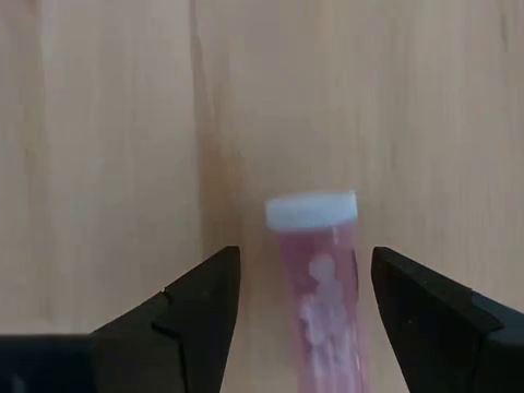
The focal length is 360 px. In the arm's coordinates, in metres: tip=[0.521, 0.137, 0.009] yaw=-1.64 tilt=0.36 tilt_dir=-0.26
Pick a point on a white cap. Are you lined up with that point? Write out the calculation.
White cap: pixel (312, 211)
Going straight down, the gripper lands at: (310, 255)
Error right in the picture ≈ 0.000 m
Error up in the picture ≈ 0.014 m
Picture right, in the arm's axes = (cos(yaw), sin(yaw)) = (cos(-1.64), sin(-1.64)) = (-0.069, -0.998)
Picture up, in the arm's axes = (-sin(yaw), cos(yaw)) = (0.998, -0.069)
Move = error right × picture right + error up × picture up = 0.000 × (-0.069, -0.998) + 0.014 × (0.998, -0.069) = (0.014, -0.001) m
Target = tip + move = (0.521, 0.137) + (0.014, -0.001) = (0.535, 0.136) m
Length of the move = √(0.014² + (-0.001)²) = 0.014 m
Lined up (within 0.02 m)? 0.014 < 0.02, so yes
